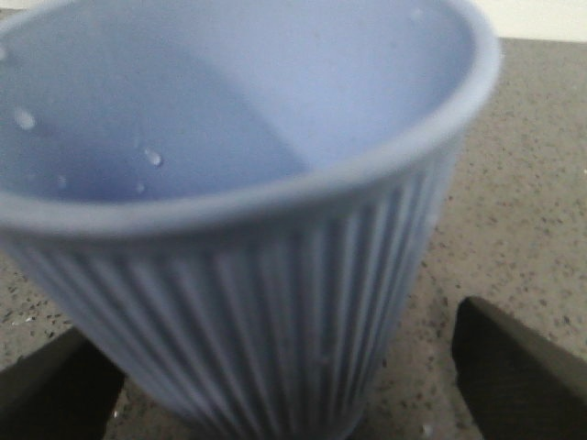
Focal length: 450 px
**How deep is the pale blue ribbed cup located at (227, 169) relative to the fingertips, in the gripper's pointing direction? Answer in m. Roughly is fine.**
~0.02 m.

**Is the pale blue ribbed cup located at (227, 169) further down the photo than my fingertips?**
No.

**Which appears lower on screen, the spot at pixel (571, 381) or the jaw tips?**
The spot at pixel (571, 381).

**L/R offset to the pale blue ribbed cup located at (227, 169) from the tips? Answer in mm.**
Left 19 mm.

